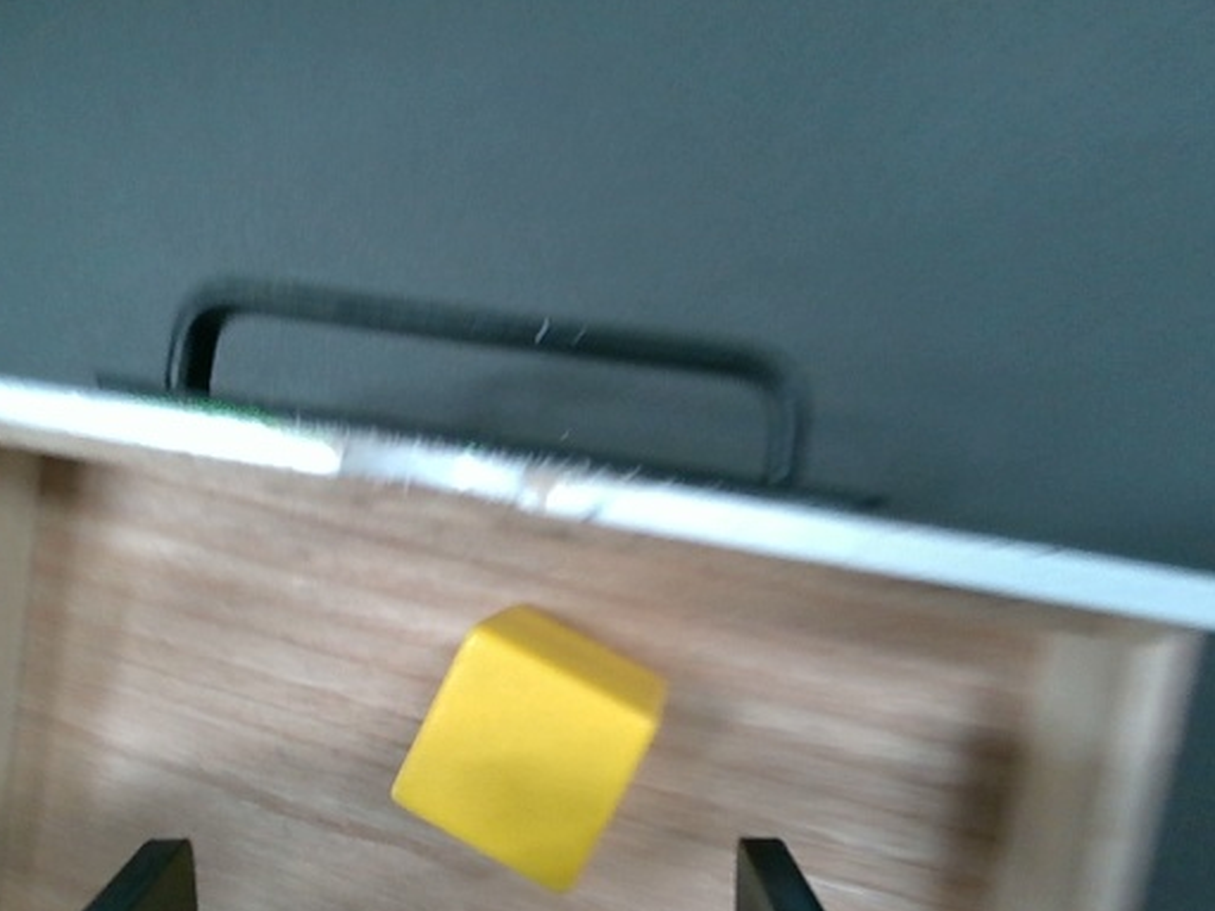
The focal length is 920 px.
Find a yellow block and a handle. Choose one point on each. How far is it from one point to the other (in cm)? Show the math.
Yellow block: pixel (536, 733), depth ≈ 22.0 cm
Handle: pixel (224, 303), depth ≈ 23.9 cm
Offset across the image ≈ 13.5 cm
Depth offset = 23.9 − 22.0 = 1.9 cm
Total distance = √(offset across the image² + depth offset²) = √(13.5² + 1.9²) = 13.6 cm
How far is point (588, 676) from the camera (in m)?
0.224
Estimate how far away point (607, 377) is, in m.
0.358
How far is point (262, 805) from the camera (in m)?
0.289
